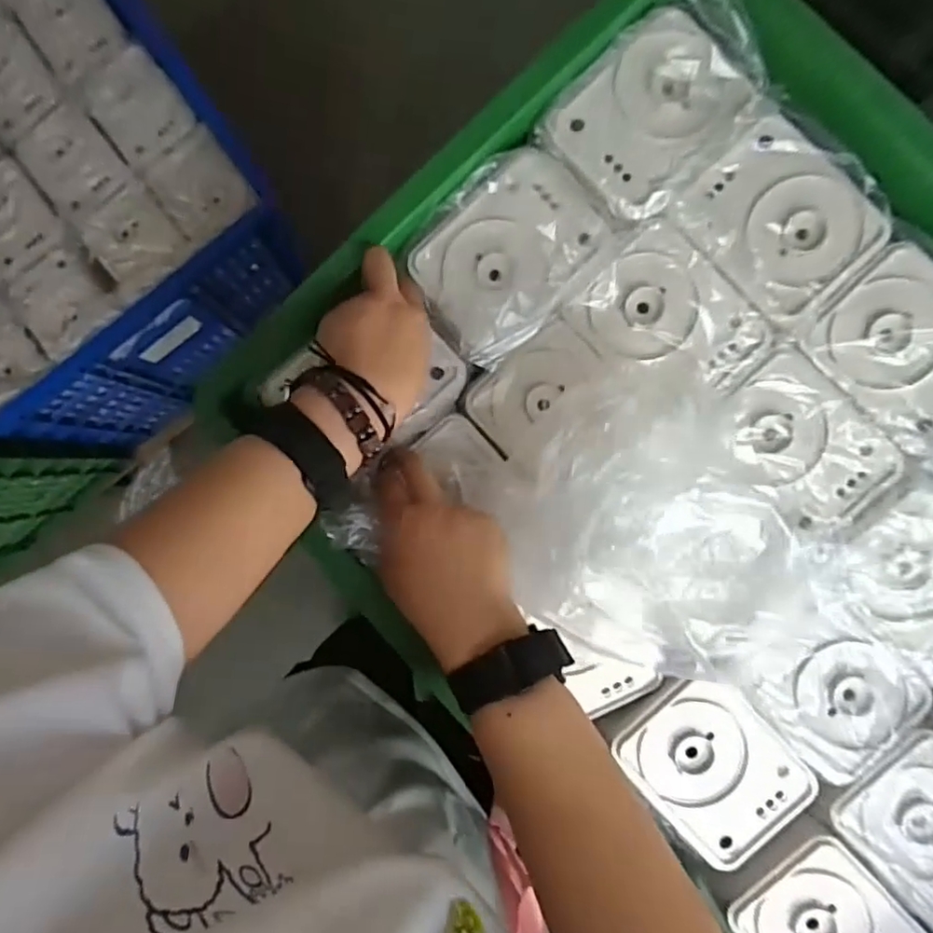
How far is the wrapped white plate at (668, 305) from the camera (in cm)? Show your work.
Endpoints: (615, 258), (738, 382)
True span: about 12.4 cm
Span in pixels = sqrt((738 - 615)^2 + (382 - 258)^2) = 175 px
Focal length: about 630 px
Depth = focal length * true span / span in pixels = 630 * 12.4 / 175 = 44.6 cm
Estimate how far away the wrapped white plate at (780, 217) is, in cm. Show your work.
Endpoints: (722, 156), (839, 283)
True span: about 11.8 cm
Span in pixels = sqrt((839 - 722)^2 + (283 - 156)^2) = 173 px
Depth = focal length * true span / span in pixels = 630 * 11.8 / 173 = 43.0 cm
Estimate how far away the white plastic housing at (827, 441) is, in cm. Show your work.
Endpoints: (748, 380), (866, 507)
True span: about 12.2 cm
Span in pixels = sqrt((866 - 748)^2 + (507 - 380)^2) = 173 px
Depth = focal length * true span / span in pixels = 630 * 12.2 / 173 = 44.4 cm
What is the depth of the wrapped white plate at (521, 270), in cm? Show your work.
Endpoints: (572, 172), (440, 333)
True span: about 14.5 cm
Span in pixels = sqrt((572 - 440)^2 + (333 - 172)^2) = 208 px
Depth = focal length * true span / span in pixels = 630 * 14.5 / 208 = 43.9 cm
